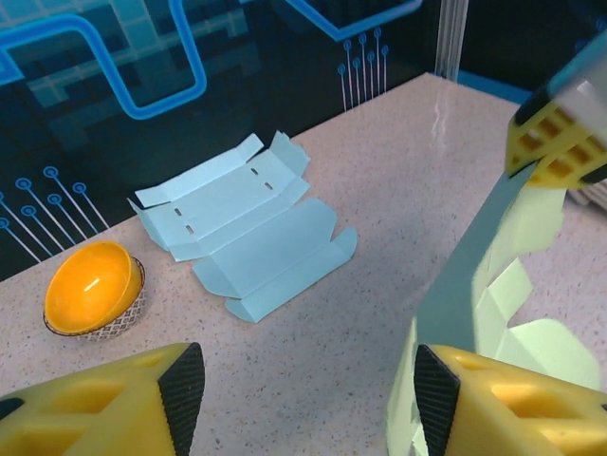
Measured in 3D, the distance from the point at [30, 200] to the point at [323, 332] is 455 mm.
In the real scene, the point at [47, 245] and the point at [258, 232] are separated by 333 mm, point to point.
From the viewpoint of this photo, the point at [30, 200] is 524 mm away.
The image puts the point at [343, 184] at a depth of 595 mm.
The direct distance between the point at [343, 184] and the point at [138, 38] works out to 357 mm.
